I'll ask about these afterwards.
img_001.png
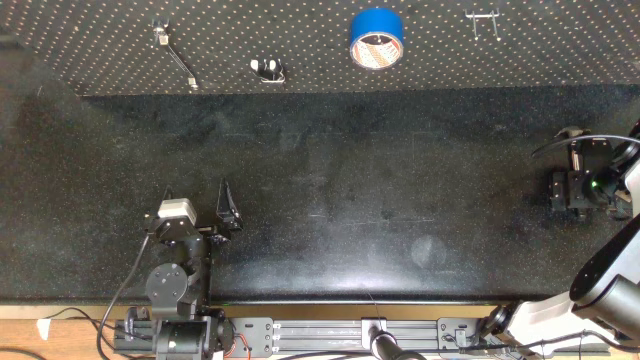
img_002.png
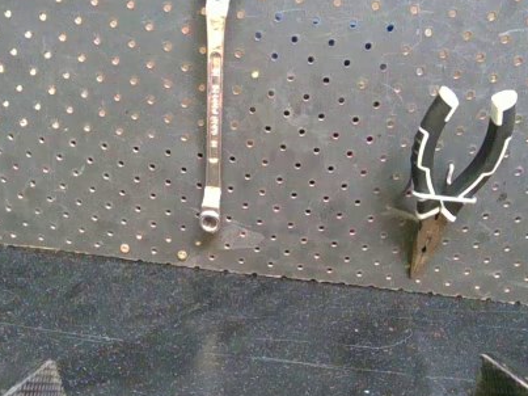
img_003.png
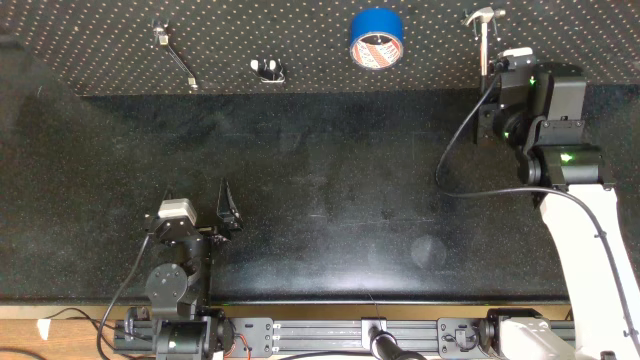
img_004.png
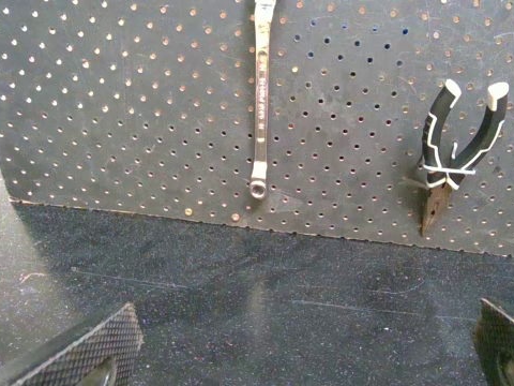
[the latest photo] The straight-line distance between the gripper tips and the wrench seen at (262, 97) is 25 centimeters.
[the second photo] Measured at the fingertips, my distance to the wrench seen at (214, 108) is 25 centimeters.
